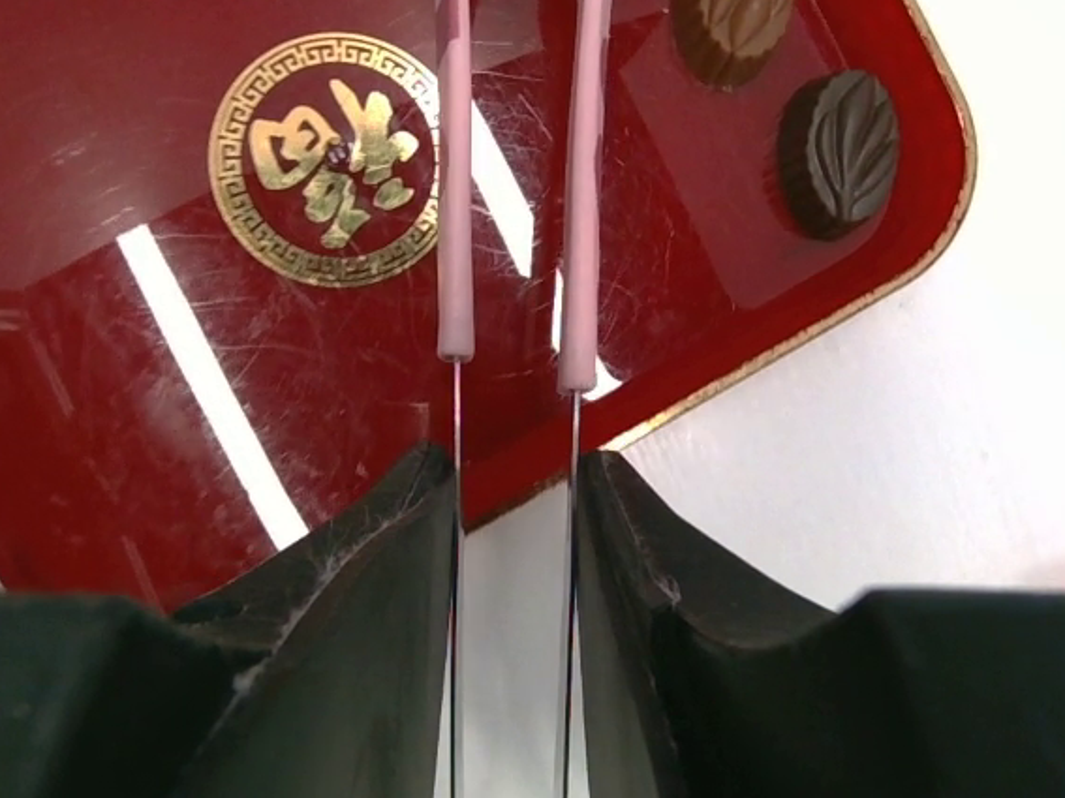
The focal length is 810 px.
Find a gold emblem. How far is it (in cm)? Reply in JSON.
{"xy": [322, 136], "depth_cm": 17.6}
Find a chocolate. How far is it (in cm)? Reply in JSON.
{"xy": [731, 12], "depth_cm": 16.8}
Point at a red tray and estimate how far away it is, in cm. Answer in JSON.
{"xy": [94, 370], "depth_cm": 17.4}
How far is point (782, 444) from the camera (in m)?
0.187
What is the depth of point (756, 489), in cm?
18.7
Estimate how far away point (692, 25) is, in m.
0.173
